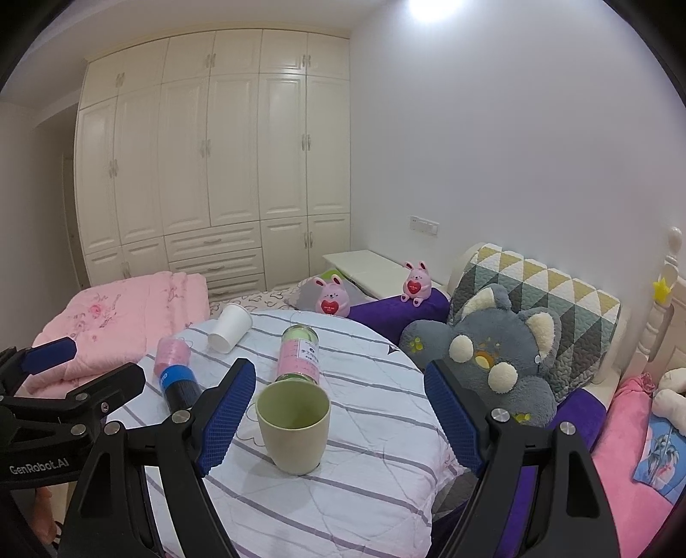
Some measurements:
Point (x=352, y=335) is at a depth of 21.5 inches.
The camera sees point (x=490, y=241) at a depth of 41.5 inches.
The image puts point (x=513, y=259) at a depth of 33.5 inches.
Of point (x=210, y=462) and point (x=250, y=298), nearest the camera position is point (x=210, y=462).
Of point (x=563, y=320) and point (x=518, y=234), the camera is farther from point (x=518, y=234).
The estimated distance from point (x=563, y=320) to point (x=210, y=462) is 35.7 inches.
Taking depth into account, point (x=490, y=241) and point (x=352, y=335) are 35.5 inches apart.
